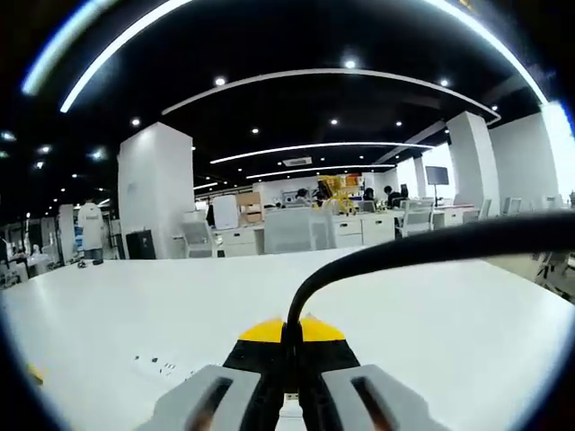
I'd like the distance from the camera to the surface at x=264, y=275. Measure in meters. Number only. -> 0.511
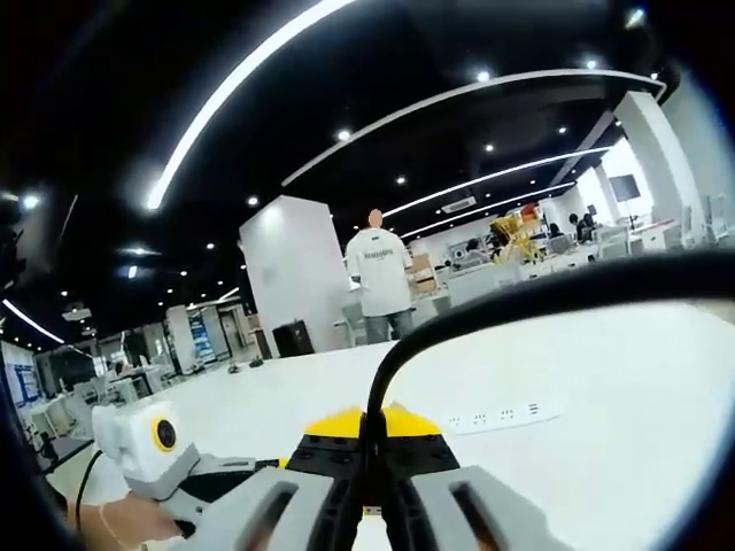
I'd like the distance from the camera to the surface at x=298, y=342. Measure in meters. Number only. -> 2.576
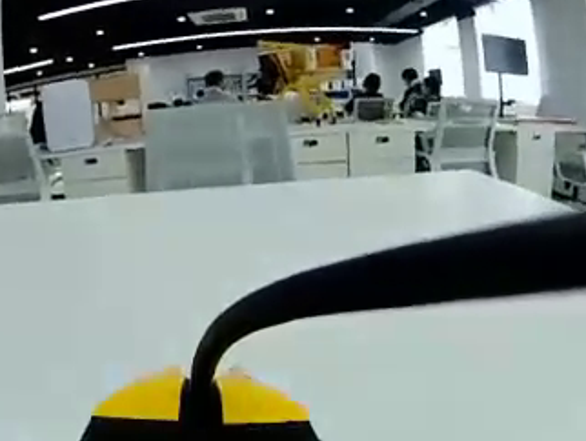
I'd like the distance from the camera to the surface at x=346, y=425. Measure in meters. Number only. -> 0.170
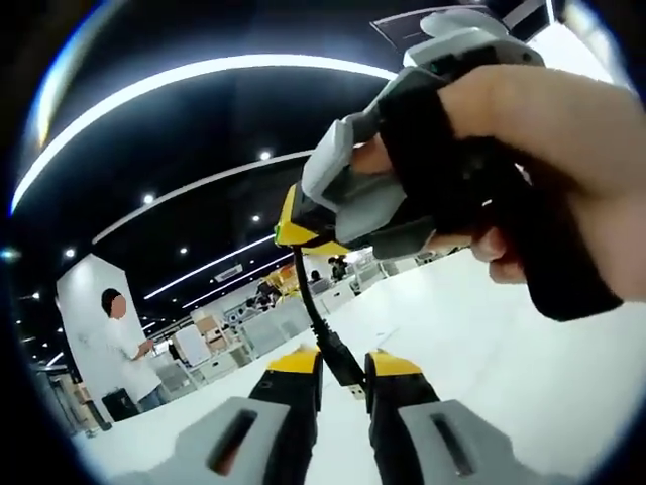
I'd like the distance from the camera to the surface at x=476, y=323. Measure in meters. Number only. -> 0.246
